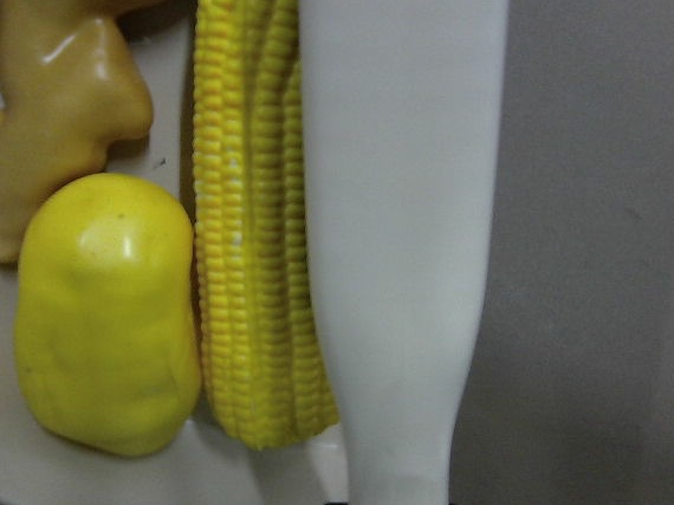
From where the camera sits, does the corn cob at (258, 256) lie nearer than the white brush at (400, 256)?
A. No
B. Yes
A. No
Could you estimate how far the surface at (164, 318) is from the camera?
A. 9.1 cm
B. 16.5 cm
B. 16.5 cm
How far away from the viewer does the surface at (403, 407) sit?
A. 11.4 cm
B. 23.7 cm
A. 11.4 cm
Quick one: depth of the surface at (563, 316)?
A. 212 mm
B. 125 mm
A. 212 mm
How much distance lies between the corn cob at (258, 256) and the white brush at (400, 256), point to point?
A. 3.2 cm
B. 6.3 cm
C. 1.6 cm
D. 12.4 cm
B. 6.3 cm
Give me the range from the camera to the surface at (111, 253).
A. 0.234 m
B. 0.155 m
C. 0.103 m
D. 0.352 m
B. 0.155 m
